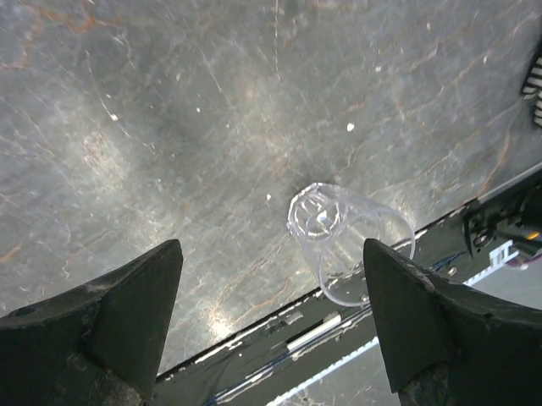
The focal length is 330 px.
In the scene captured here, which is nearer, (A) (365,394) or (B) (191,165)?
(B) (191,165)

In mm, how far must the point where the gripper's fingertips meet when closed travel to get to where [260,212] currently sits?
155

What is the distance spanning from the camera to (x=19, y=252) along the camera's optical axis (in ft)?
0.816

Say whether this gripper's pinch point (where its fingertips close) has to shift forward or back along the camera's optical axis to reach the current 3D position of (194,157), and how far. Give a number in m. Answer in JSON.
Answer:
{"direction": "forward", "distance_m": 0.117}

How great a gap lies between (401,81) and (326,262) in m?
0.192

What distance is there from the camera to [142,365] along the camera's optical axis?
104mm

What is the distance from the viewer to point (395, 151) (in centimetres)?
32.8

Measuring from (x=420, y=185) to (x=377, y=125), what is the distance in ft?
0.303

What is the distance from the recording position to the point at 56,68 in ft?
0.709

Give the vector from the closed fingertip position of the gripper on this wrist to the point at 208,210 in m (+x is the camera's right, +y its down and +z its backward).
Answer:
(-0.056, -0.012, -0.137)

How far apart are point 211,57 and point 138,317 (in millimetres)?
202

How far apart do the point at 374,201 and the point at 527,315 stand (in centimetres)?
28.0

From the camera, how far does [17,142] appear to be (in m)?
0.224

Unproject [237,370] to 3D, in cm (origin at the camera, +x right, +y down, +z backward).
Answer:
(-4.3, 18.6, -36.1)

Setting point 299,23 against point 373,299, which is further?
point 299,23

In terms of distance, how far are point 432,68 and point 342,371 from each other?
36.7cm

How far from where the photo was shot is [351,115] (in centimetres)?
29.8

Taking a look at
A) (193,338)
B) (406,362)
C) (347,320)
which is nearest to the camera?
(406,362)

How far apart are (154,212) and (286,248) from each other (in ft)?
0.423

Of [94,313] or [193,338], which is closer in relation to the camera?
[94,313]

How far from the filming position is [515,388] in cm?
5.9

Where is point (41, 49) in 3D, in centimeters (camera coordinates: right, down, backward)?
(-15.1, -9.9, -21.0)

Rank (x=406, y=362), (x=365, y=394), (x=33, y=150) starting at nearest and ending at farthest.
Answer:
(x=406, y=362)
(x=33, y=150)
(x=365, y=394)

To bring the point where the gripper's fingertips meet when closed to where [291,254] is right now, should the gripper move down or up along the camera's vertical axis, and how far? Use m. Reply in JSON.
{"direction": "down", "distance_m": 0.033}

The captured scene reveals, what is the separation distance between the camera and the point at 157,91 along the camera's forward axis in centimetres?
24.1

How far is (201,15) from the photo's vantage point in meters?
0.232

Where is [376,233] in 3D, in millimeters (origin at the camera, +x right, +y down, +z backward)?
(108, 33, -357)
